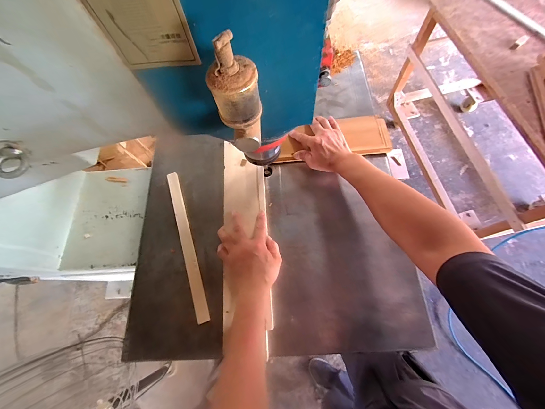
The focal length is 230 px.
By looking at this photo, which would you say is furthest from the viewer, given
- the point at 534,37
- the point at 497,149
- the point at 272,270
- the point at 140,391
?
the point at 497,149

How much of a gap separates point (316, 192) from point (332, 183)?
1.84 inches

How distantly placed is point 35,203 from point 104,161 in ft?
1.509

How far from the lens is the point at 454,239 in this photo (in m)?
0.308

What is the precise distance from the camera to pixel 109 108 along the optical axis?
0.259 meters

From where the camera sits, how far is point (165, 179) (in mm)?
574

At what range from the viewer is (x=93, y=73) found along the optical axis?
218 millimetres

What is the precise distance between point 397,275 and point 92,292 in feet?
5.569

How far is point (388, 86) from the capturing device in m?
1.847

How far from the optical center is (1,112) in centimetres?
23.6

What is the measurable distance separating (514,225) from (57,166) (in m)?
1.342

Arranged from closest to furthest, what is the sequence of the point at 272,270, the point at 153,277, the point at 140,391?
the point at 272,270 → the point at 153,277 → the point at 140,391

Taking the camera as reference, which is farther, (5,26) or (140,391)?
(140,391)

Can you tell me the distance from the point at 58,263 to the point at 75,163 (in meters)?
0.655

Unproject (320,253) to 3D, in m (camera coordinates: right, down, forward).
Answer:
(0.103, 0.106, 0.497)

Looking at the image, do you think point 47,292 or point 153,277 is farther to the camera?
point 47,292

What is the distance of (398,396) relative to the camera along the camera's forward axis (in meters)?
0.479

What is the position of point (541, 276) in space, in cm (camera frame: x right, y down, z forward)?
(151.9, 40.5, 130.2)

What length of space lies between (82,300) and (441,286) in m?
1.820

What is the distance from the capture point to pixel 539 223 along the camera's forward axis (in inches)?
31.59

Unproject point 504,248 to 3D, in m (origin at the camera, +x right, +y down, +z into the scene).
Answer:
(1.346, 0.254, 1.335)

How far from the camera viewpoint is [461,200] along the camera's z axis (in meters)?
1.426
